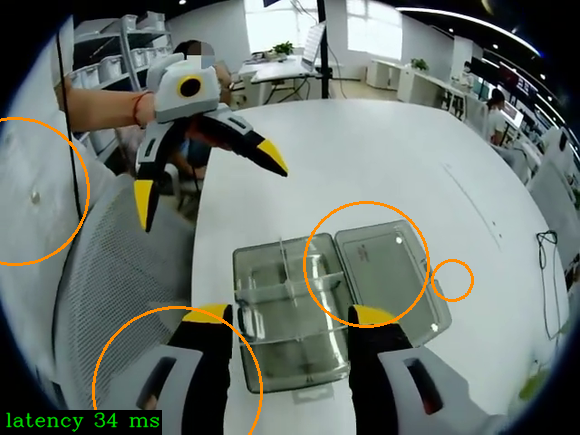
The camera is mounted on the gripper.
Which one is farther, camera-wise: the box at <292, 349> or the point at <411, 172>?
point at <411, 172>

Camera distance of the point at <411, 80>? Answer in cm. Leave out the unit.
218.2

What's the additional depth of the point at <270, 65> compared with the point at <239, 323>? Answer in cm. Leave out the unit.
148.1

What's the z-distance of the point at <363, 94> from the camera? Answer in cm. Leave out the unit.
291.0

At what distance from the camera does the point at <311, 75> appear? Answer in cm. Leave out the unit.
59.0

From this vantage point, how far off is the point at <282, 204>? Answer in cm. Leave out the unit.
31.0

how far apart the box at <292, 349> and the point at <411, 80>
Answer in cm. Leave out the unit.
396.5

